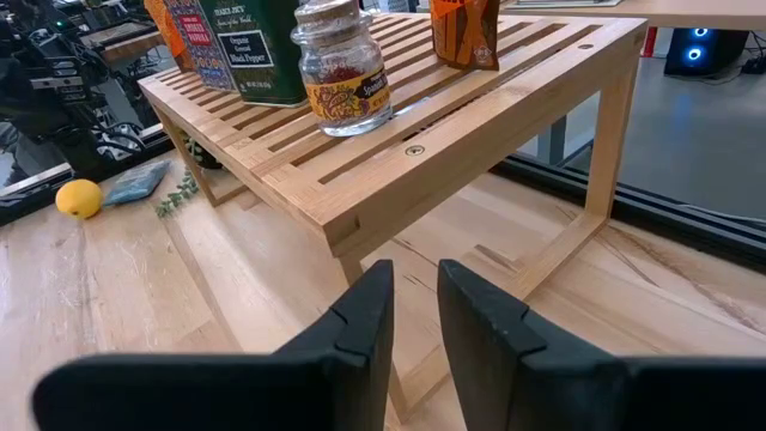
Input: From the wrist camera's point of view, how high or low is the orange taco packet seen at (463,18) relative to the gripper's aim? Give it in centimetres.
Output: up: 8.2
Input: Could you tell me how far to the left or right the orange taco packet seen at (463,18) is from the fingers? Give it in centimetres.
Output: right: 3.6
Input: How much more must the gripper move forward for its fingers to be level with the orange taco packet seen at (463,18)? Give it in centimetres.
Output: 14.7
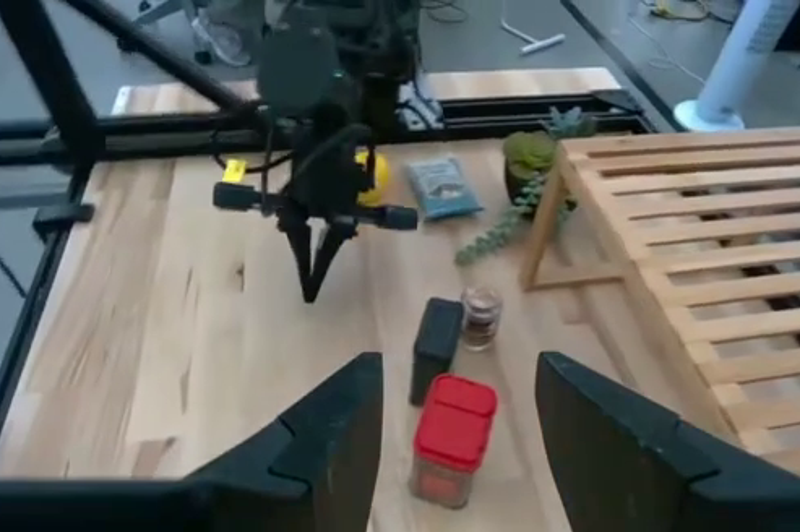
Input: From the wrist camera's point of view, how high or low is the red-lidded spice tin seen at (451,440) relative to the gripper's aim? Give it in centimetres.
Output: down: 15.8
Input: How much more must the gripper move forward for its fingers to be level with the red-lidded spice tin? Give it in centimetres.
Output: 19.1
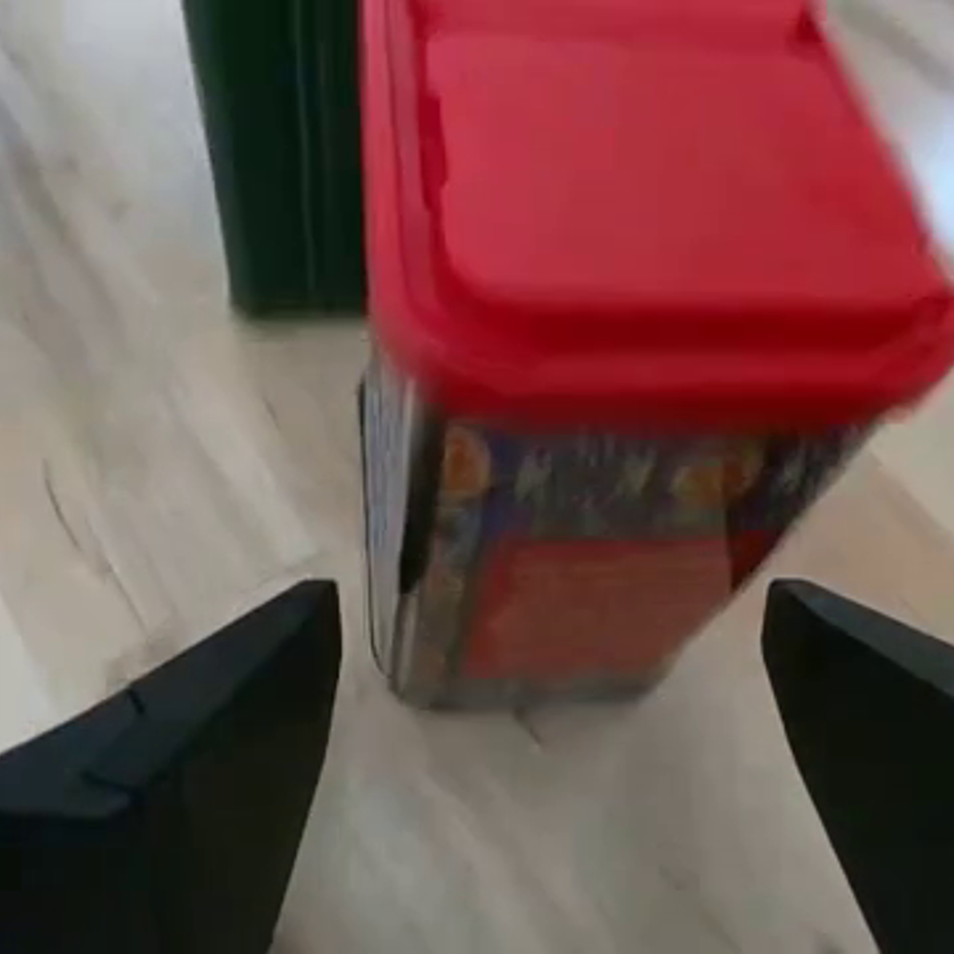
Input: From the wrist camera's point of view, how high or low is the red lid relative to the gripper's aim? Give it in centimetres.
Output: up: 4.8
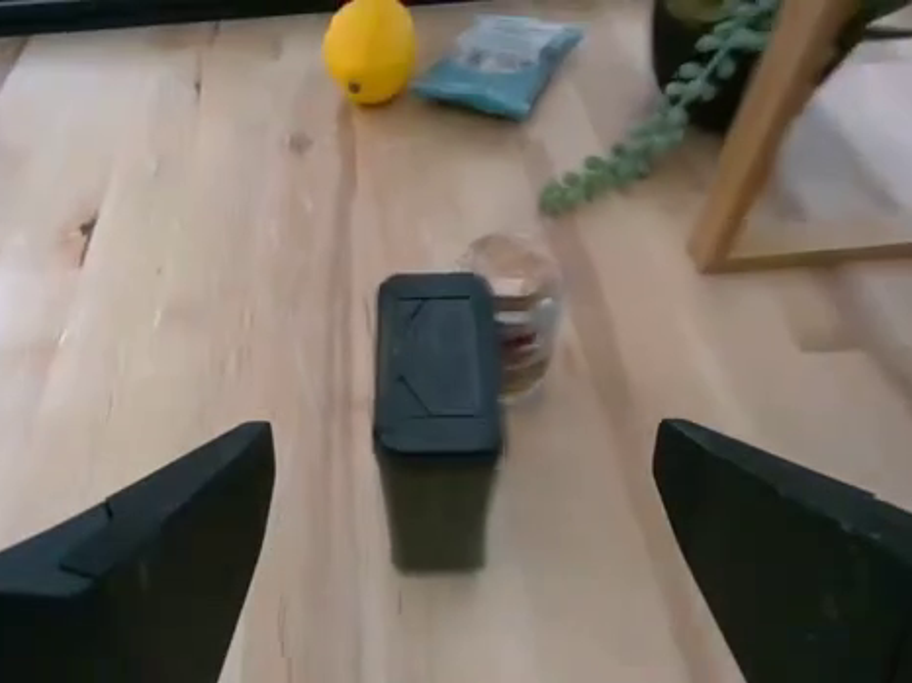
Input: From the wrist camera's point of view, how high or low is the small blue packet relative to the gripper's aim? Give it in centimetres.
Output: up: 7.3
